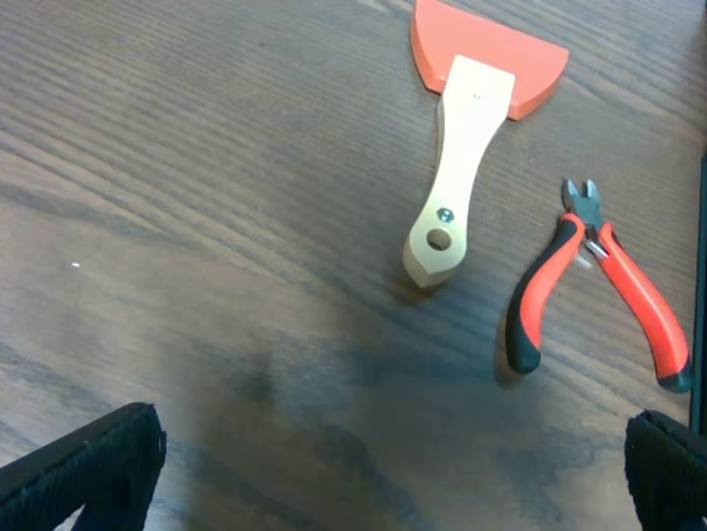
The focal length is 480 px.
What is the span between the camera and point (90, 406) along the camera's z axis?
172mm

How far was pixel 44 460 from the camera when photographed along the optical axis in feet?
0.236

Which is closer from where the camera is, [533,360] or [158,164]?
[533,360]

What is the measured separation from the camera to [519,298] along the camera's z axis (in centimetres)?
19.7

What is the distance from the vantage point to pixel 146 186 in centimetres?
21.1

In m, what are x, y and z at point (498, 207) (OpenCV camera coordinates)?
(0.070, -0.028, 0.226)

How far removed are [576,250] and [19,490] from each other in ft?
0.671

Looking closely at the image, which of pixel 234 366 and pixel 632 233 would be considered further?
pixel 632 233

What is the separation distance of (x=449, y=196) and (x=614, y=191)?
0.101 meters

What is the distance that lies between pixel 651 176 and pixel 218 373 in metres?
0.239

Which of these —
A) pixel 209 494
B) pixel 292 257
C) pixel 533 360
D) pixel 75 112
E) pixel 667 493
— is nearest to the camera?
pixel 667 493

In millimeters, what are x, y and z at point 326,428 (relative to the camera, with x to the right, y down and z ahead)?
(-10, 59, 176)

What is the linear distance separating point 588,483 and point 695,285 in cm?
11.6

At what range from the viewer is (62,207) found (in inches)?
8.01

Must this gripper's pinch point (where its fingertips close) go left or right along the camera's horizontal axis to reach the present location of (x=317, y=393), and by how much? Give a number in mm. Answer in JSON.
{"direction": "left", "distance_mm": 21}

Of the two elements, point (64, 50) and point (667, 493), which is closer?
point (667, 493)

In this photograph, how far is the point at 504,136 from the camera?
246 millimetres

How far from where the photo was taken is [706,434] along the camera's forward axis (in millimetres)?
182

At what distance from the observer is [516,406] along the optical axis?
18.5 cm

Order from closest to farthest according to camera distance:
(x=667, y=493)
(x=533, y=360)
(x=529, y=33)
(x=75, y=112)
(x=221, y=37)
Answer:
(x=667, y=493), (x=533, y=360), (x=75, y=112), (x=221, y=37), (x=529, y=33)

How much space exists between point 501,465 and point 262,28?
0.795 ft

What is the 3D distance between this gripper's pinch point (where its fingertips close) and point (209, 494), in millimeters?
98

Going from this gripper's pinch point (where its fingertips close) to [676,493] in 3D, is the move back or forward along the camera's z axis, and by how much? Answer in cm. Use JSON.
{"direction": "back", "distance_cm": 2.1}

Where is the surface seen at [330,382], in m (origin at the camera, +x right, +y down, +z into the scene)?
(-0.008, 0.044, 0.183)

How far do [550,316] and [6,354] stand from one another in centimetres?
20.9

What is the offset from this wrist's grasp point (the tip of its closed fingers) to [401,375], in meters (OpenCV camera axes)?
(0.011, 0.009, 0.092)

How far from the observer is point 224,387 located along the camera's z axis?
0.587 ft
